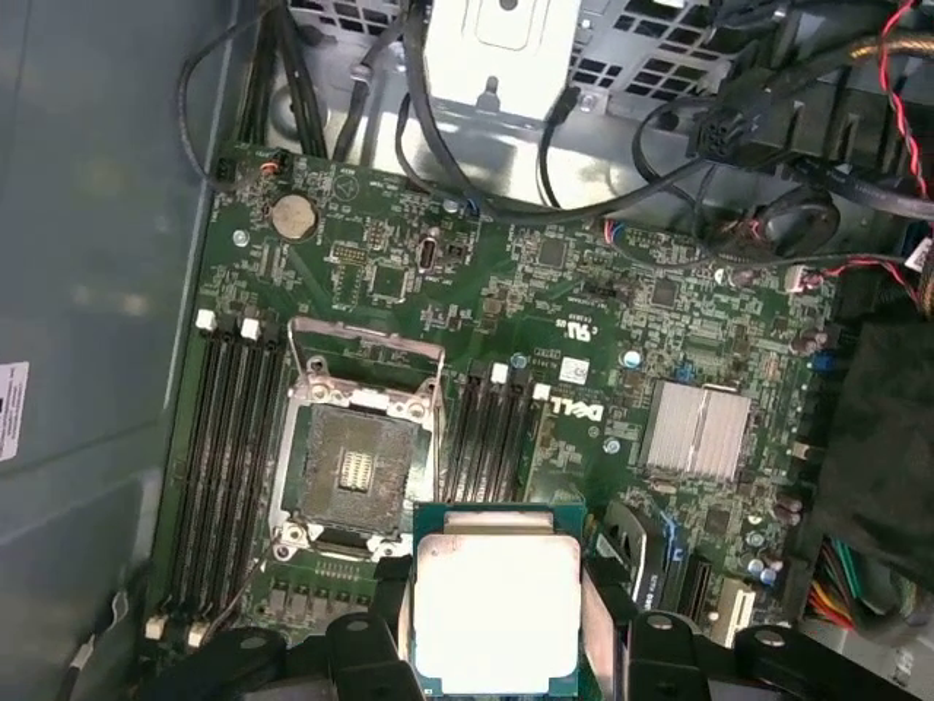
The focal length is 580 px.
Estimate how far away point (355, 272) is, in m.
0.277
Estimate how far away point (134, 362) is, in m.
0.238
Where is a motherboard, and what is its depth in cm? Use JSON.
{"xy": [397, 351], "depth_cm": 28.1}
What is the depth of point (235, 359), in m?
0.275
